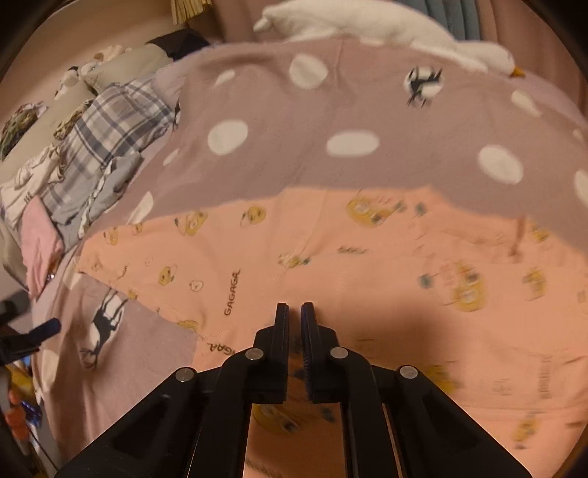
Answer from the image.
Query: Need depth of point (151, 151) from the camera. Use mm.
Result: 470 millimetres.
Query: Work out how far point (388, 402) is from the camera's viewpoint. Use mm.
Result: 65 millimetres.
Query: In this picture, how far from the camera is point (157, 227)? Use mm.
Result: 244 millimetres.
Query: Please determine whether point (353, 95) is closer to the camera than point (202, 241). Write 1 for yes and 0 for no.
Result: 0
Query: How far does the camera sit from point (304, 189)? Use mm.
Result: 217 millimetres.
